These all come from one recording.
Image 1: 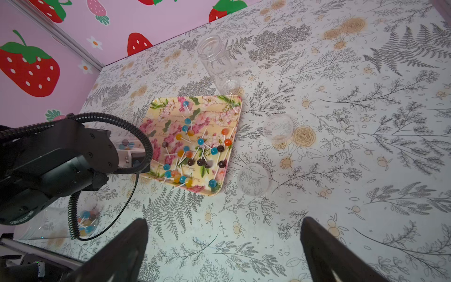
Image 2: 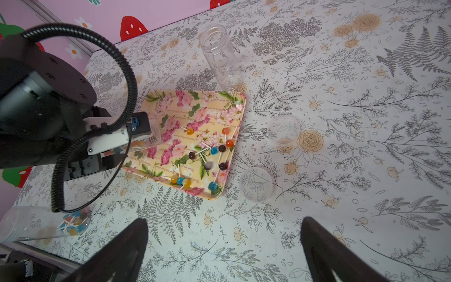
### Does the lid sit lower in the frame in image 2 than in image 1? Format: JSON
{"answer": "yes"}

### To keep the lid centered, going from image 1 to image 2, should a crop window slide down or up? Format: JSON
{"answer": "down"}

